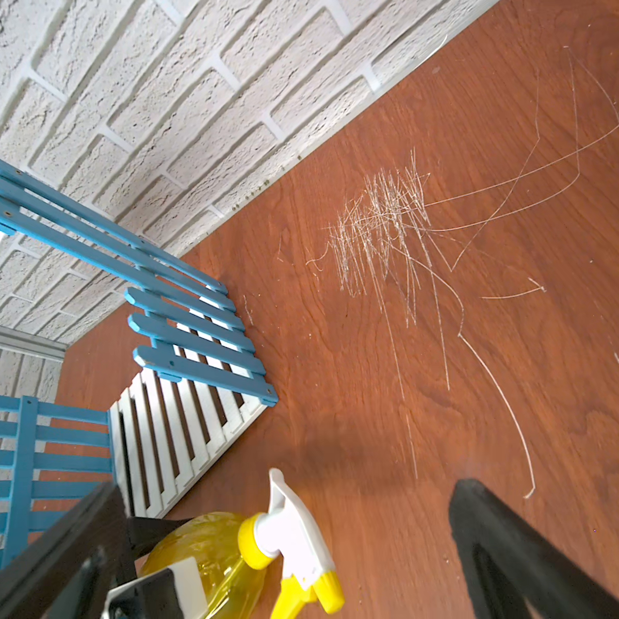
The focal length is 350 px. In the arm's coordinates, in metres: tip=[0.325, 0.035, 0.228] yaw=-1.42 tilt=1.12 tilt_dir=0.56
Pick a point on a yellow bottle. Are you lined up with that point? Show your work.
Yellow bottle: at (208, 557)
Where the gripper would land if lowered straight down: (488, 510)
Error right in the image ~ -0.188 m
Error up in the image ~ -0.033 m
Image right, in the arm's axes = (cos(yaw), sin(yaw)) = (cos(-1.42), sin(-1.42)) = (0.150, -0.989)
Image up, in the arm's axes = (-sin(yaw), cos(yaw)) = (0.989, 0.150)
Move = error right * image right + error up * image up = -0.188 * (0.150, -0.989) + (-0.033) * (0.989, 0.150) = (-0.061, 0.181) m
New position = tip + move = (0.325, 0.035) + (-0.061, 0.181) = (0.264, 0.216) m
Length of the move = sqrt((-0.061)**2 + 0.181**2) = 0.191 m
Lined up (within 0.02 m)? 0.191 >= 0.02, so no
